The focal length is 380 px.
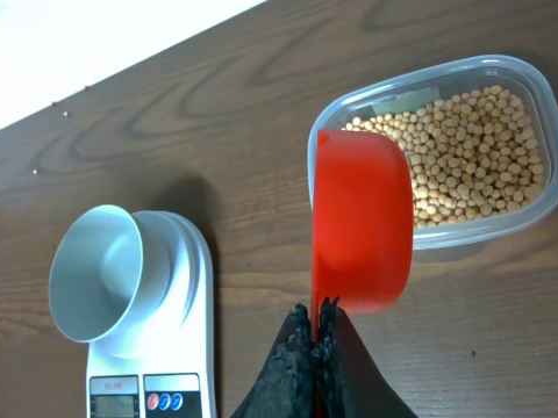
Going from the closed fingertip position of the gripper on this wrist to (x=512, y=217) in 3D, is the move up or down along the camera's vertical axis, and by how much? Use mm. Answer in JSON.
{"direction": "up", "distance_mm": 29}

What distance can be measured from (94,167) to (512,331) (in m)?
0.512

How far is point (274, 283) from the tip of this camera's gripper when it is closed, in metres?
0.254

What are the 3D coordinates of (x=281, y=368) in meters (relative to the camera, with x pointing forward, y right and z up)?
(0.070, 0.001, -0.029)

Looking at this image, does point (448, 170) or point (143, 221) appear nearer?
point (448, 170)

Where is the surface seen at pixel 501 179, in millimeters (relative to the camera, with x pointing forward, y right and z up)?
(223, 138, 18)

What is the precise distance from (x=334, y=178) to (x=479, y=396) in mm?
233

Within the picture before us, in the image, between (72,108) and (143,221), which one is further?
(72,108)

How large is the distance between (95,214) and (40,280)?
22.8 cm

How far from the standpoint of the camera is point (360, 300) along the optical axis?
0.104 metres

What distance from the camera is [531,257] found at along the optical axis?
25.3cm

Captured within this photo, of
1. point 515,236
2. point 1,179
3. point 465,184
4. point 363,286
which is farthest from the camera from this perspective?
point 1,179

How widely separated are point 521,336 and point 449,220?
0.320 ft

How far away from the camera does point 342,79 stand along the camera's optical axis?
1.207ft

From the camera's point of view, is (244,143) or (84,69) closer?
(244,143)

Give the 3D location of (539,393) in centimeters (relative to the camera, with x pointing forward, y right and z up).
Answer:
(23.2, 17.0, -12.0)

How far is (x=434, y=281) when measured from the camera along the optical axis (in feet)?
0.919

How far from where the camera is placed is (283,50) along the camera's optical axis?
0.416 m

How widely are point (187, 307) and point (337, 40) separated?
30.3 centimetres

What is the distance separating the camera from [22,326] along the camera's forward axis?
0.508 metres

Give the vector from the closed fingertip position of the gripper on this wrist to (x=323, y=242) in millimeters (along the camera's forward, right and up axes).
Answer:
(5, 5, 26)

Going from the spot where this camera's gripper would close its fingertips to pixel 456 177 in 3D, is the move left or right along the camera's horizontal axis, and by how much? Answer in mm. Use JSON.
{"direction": "right", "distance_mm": 110}

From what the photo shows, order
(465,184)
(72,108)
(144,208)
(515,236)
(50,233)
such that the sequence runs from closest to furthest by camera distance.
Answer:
1. (465,184)
2. (515,236)
3. (144,208)
4. (50,233)
5. (72,108)

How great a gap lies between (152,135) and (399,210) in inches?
17.14

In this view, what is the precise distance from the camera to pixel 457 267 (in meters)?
0.275

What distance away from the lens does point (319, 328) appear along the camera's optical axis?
3.33 inches

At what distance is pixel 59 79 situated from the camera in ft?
1.860
